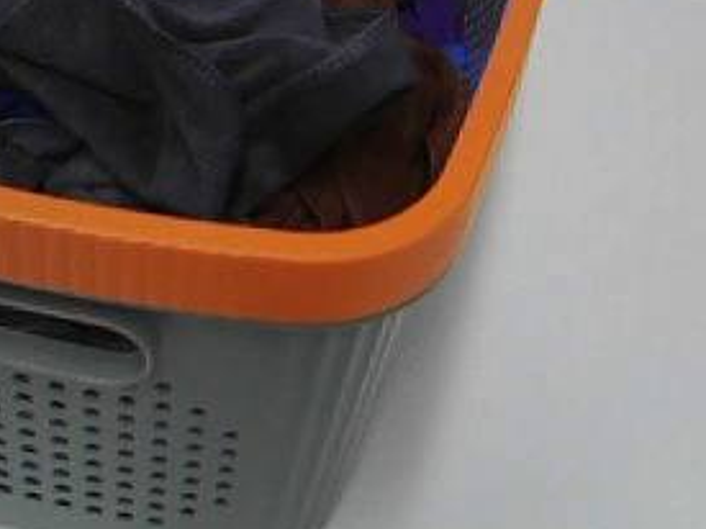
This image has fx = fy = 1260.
lens-to-point at (584, 39) distance: 671 mm
camera depth of the point at (44, 383): 359 mm
depth to the point at (612, 391): 526 mm
the point at (694, 227) distance from the point at (607, 512): 165 mm
the point at (96, 466) / the point at (612, 391) distance: 228 mm
camera range to the point at (16, 437): 388 mm
farther from viewpoint the point at (96, 466) vs the point at (694, 227): The point at (694, 227)
the point at (607, 512) depth value: 489 mm
